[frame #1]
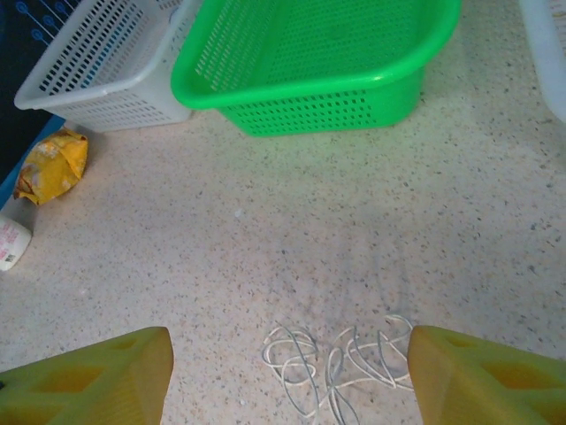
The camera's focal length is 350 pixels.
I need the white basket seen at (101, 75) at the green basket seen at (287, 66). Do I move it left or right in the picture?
right

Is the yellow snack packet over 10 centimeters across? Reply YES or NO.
NO

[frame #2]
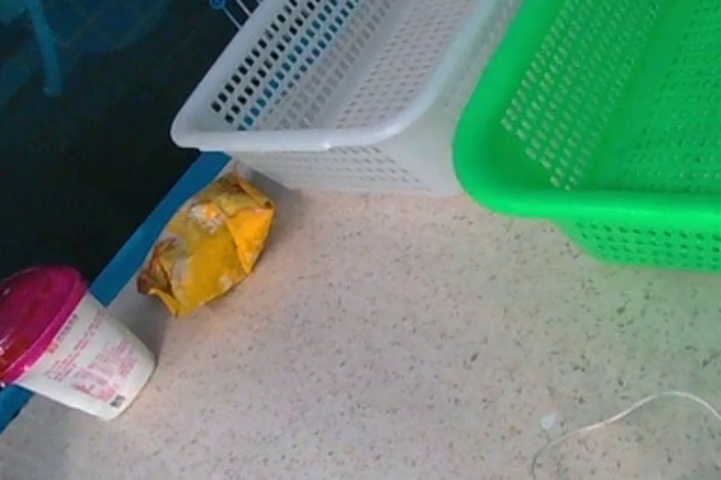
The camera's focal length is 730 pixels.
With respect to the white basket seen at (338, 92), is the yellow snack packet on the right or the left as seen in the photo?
left

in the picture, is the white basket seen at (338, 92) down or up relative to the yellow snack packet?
up

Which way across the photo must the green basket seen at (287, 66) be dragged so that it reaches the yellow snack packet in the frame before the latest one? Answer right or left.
left

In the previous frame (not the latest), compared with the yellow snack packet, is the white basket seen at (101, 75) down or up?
up

